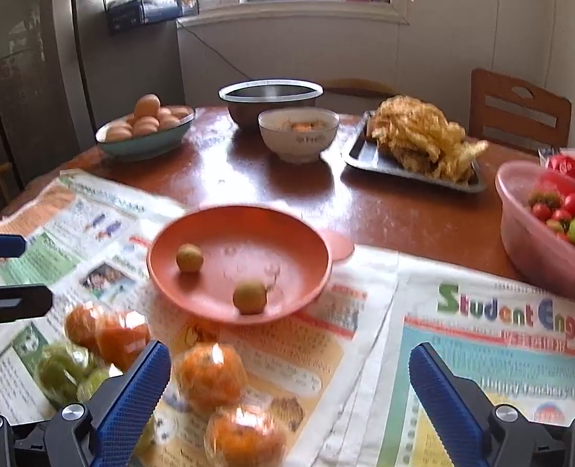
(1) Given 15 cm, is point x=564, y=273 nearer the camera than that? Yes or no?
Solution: No
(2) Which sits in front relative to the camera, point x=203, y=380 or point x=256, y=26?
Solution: point x=203, y=380
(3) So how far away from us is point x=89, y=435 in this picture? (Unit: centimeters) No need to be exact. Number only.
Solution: 6
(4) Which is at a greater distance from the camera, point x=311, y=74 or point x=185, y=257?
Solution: point x=311, y=74
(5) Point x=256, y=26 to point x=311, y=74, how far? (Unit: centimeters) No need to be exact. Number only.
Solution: 30
